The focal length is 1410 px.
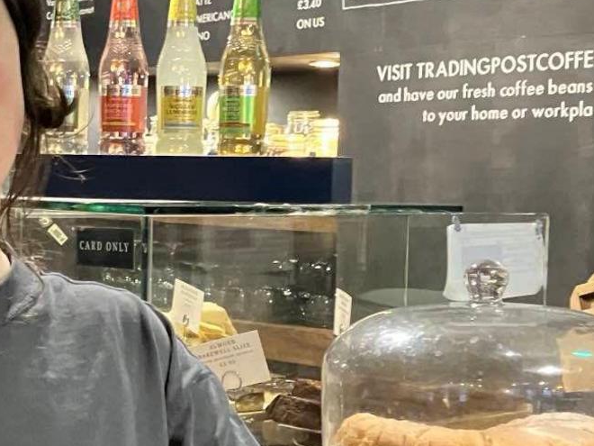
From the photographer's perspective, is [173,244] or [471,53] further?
[471,53]

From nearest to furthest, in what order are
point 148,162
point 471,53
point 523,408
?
point 523,408 < point 148,162 < point 471,53

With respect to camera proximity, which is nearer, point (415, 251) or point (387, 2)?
point (415, 251)

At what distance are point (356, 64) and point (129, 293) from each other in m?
3.39

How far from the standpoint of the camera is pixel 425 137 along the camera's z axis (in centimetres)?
456

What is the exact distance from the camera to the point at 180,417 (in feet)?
4.43

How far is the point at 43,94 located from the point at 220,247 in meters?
0.49

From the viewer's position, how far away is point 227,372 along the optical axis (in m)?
1.84

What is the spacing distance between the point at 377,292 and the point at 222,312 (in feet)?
1.23

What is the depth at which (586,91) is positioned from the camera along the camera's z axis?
4.14 metres

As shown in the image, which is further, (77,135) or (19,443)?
(77,135)

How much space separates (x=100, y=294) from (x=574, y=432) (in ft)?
1.95

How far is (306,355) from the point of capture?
2.12 meters

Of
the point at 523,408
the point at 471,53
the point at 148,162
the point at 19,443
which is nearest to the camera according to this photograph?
the point at 19,443

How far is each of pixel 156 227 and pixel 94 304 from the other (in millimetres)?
381

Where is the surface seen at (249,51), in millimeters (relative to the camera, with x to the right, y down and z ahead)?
(-81, -283, 2373)

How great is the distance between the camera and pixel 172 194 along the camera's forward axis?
2.15 metres

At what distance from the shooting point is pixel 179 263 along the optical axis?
179 centimetres

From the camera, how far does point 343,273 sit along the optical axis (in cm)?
216

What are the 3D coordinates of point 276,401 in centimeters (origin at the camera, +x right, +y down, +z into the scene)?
(-3, 26, 204)

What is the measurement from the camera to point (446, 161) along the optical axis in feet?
14.8

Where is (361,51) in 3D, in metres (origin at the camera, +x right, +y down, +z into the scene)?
(0.20, -0.56, 4.76)

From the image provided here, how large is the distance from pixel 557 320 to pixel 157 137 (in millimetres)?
806
